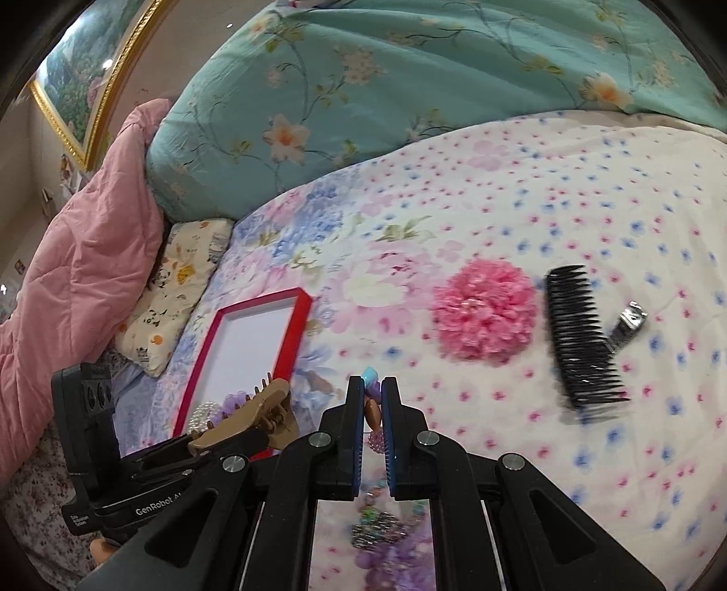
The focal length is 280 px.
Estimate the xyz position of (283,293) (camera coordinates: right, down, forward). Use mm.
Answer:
(-117, -26, 369)

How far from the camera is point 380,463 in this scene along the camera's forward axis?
216mm

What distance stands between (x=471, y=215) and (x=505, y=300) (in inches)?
6.70

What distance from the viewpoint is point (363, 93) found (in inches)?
13.68

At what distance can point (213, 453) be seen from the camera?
0.149m

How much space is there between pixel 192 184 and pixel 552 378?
0.797 m

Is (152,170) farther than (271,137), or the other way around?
(152,170)

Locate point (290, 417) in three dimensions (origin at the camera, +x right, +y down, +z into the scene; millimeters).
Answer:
(-65, 86, 211)

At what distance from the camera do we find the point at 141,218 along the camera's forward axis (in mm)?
546

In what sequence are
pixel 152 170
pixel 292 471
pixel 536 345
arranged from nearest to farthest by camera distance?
pixel 292 471
pixel 536 345
pixel 152 170

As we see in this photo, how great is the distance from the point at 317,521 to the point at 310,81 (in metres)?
0.587

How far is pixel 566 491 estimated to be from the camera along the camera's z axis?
11.5 centimetres

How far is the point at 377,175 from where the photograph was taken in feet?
1.386

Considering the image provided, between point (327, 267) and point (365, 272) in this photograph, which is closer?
point (365, 272)

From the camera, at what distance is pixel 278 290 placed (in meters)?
0.423

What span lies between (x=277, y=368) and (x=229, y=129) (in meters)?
0.478

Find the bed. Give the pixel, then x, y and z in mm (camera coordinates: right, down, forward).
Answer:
(545, 191), at (209, -143, 262)

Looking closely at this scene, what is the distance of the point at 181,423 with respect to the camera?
34.7 centimetres
